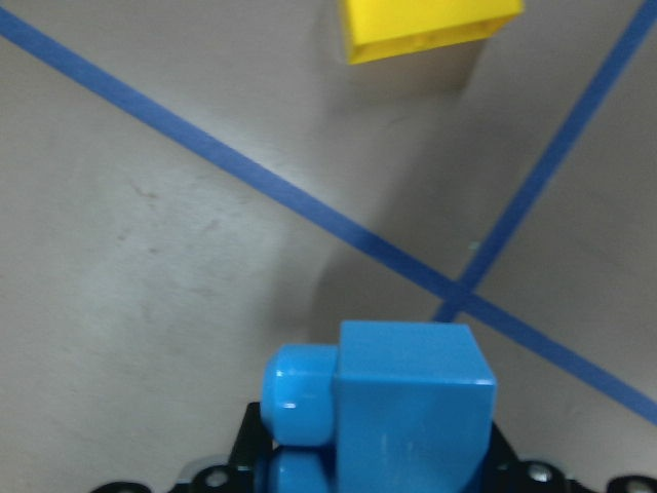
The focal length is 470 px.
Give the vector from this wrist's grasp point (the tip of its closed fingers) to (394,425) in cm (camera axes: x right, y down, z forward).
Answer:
(0.2, -1.8, -5.4)

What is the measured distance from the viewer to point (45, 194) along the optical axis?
0.219m

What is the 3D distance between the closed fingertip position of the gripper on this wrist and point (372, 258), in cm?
8.9

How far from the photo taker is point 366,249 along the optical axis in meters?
0.232

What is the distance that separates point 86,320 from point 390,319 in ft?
0.484

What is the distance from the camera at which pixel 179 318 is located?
231 mm

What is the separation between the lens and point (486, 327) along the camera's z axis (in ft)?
0.789

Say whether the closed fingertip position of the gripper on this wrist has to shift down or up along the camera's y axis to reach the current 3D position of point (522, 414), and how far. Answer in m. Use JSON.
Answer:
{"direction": "down", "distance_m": 0.030}

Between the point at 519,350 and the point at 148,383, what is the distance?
18.8cm

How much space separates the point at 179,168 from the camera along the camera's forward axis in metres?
0.221

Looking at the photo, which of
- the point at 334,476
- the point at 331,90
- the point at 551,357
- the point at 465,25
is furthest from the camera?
the point at 551,357

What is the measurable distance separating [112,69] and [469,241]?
0.185 m

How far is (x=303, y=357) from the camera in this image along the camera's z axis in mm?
121

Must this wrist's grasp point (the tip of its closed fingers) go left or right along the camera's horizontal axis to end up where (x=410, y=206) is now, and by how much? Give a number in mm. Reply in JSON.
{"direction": "right", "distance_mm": 26}

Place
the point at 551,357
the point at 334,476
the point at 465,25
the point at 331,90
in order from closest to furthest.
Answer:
the point at 334,476 → the point at 465,25 → the point at 331,90 → the point at 551,357

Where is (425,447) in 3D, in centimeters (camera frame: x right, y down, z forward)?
(2.1, 4.6, 10.8)

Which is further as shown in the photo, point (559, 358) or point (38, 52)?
point (559, 358)

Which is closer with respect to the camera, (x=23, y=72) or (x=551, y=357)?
(x=23, y=72)

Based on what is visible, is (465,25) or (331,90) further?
(331,90)

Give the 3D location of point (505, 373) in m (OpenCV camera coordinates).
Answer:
(0.089, 0.066, 0.245)

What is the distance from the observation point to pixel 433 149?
22.8 cm

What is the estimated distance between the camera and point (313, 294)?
0.233 metres

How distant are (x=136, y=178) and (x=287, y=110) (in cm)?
7.7

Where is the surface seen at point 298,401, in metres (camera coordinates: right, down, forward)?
(-0.008, 0.038, 0.115)

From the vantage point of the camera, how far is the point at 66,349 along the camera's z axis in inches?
9.02

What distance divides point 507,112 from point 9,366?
0.883ft

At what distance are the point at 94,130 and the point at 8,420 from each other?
0.148 meters
